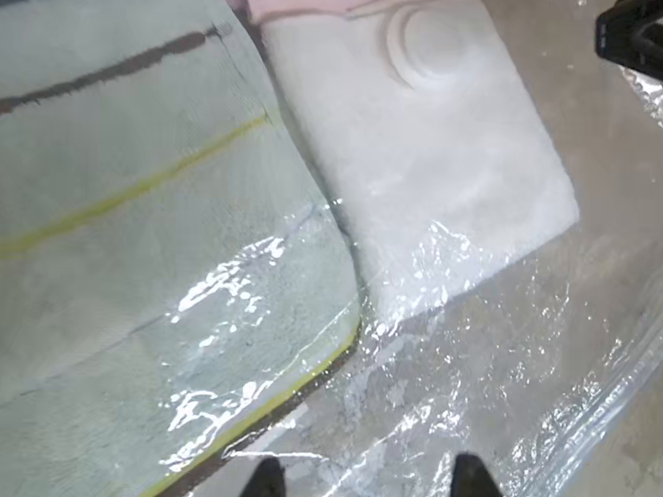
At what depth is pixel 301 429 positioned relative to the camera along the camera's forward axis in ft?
0.919

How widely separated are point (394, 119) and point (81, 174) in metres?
0.156

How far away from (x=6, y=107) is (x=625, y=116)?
41.0 cm

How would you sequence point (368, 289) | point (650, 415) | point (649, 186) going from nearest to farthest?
point (368, 289) < point (650, 415) < point (649, 186)

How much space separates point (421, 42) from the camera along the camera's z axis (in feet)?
0.988

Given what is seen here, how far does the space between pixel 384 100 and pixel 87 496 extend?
21.5 centimetres

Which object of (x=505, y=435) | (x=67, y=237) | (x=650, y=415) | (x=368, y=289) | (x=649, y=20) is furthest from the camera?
(x=650, y=415)

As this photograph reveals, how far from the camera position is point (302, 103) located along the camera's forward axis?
0.873 ft

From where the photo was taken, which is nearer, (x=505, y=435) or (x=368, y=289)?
(x=368, y=289)

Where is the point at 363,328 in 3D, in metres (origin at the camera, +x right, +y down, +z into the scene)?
(0.017, 0.035, 0.265)

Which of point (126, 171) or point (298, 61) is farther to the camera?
point (298, 61)

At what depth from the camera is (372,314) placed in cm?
26.2

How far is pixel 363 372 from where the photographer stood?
0.973 feet

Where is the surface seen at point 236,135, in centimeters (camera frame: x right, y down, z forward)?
(-4.3, -5.0, 24.9)

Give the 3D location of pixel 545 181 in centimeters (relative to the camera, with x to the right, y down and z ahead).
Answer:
(13.1, -3.9, 31.6)

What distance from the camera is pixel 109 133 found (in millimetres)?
235

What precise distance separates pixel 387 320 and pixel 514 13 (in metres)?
0.249

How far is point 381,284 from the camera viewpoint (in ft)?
0.851

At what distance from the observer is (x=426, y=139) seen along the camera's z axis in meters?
0.296

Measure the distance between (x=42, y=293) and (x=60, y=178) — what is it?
1.69 inches

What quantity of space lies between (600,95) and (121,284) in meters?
0.363

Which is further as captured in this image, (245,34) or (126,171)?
(245,34)

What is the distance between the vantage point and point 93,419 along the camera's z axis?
0.743 ft
